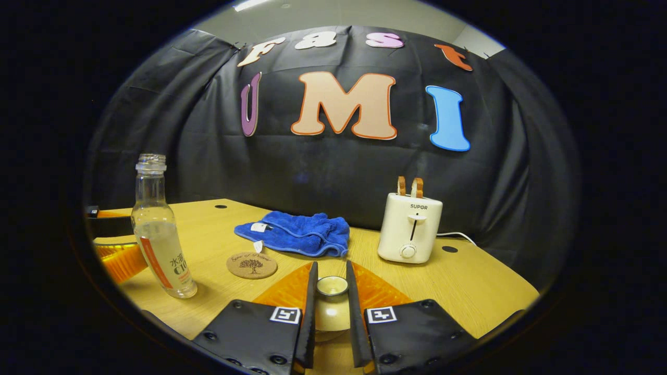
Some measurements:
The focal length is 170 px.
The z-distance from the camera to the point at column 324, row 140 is 59cm.
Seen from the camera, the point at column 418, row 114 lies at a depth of 50cm.
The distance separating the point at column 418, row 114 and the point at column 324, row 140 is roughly 37cm.
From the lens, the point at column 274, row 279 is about 23cm away.
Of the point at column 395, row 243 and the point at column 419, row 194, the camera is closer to the point at column 395, row 243.
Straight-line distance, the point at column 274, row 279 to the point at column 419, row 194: 40cm.
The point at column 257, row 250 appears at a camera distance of 32cm.
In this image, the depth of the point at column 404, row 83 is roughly 49cm.
